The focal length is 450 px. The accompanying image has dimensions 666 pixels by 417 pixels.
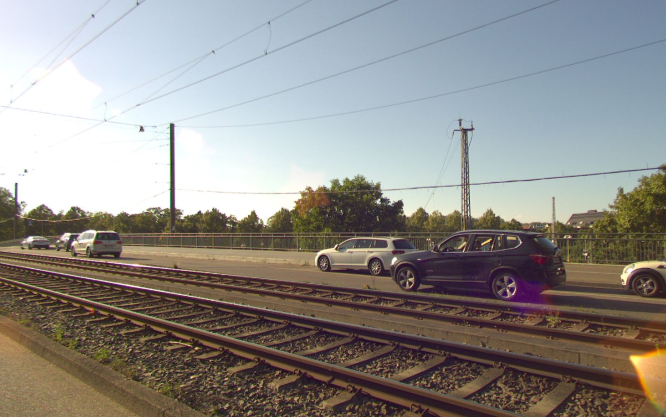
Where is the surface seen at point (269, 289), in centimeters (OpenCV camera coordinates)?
(-155, 195, 1127)

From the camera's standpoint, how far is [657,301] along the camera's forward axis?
10453 mm

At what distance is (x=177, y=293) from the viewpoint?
33.4ft

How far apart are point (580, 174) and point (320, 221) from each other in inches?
741

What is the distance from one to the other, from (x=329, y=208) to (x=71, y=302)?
987 inches

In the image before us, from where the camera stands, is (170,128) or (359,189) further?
(170,128)

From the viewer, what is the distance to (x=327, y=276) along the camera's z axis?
1714 centimetres

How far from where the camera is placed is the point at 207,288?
37.0ft

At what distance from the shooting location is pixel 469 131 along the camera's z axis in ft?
133

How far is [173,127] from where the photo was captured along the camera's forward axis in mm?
43894

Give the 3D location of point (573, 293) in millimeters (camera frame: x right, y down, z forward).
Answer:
(5137, 1747, 9390)

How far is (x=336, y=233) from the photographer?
32242 millimetres

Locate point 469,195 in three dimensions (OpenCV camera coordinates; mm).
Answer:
(12218, -1130, 39892)

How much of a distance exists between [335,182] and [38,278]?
2474cm

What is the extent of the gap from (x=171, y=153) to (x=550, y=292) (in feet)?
131

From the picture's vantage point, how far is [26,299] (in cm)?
977

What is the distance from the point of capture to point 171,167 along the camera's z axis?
1717 inches

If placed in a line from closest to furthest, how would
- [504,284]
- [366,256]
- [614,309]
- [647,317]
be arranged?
[647,317], [614,309], [504,284], [366,256]

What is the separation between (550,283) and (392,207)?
24751 millimetres

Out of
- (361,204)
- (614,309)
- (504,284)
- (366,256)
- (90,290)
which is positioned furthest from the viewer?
(361,204)

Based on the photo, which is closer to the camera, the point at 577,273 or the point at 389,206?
the point at 577,273

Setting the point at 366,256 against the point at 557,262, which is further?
the point at 366,256

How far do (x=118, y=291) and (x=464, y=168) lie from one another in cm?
3411
